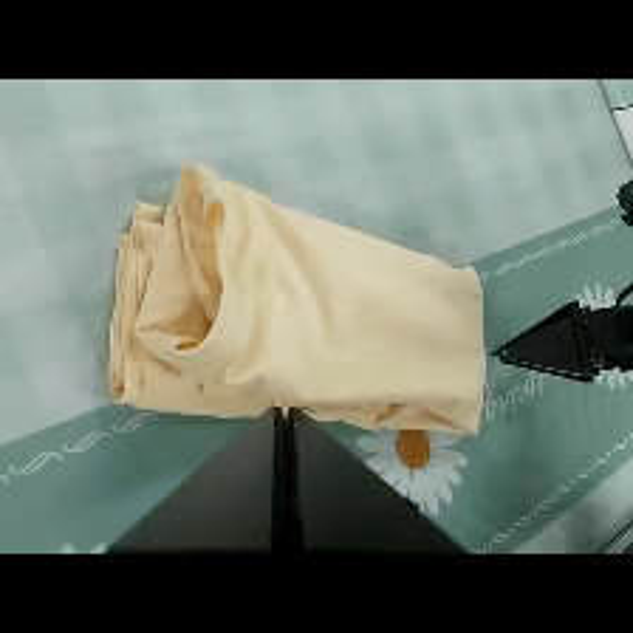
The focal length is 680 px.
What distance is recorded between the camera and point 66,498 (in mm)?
434

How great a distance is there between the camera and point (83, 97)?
497 millimetres

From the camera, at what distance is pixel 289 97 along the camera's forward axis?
1.948 ft

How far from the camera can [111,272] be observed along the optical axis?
1.575 ft

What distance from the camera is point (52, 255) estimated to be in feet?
1.51

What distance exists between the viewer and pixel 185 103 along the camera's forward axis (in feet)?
1.77

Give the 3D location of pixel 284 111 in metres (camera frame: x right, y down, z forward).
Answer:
(-0.010, -0.187, 0.587)

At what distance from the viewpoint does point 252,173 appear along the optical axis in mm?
557

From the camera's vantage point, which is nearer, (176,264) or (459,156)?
(176,264)

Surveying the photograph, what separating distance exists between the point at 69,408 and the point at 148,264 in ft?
0.36

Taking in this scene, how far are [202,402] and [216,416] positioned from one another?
4.1cm

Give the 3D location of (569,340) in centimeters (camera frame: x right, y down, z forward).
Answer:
(20.8, 1.0, 51.4)

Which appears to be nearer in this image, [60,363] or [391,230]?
[60,363]

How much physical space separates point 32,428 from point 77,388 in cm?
3.8

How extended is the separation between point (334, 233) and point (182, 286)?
13.0cm

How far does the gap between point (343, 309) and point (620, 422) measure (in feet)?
1.39

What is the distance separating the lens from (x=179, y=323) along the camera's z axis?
44.0 centimetres

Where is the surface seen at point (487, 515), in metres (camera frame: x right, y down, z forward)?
(0.173, 0.170, 0.610)

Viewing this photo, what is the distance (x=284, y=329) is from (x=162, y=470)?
130mm

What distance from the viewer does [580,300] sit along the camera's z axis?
2.477 feet

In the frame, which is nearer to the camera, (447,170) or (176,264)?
(176,264)
